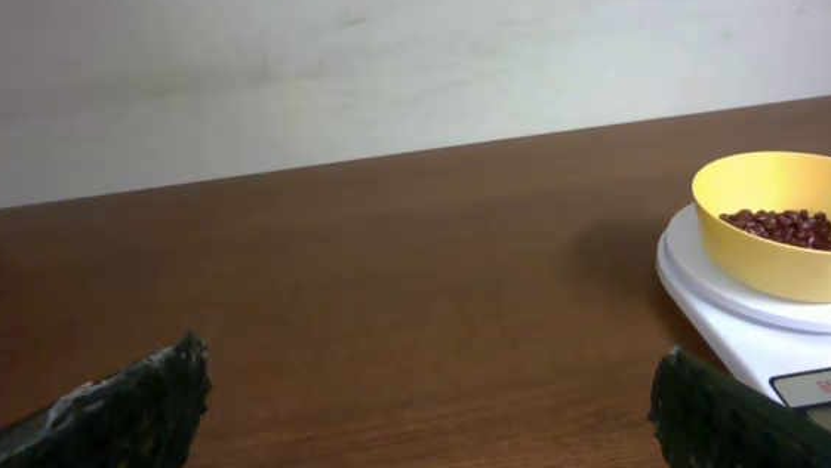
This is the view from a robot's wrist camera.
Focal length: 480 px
Only counting the approach direction, the white scale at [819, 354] is forward of the fingertip plane by 12.9 centimetres.
The remaining forward travel before the fingers are even with the pale yellow bowl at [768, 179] is 24.4 centimetres.
Taken left-right from the claw, the pale yellow bowl is located 23.7 centimetres to the right.
The lateral shift required before the jaws line up with the white scale is 21.1 centimetres to the right.
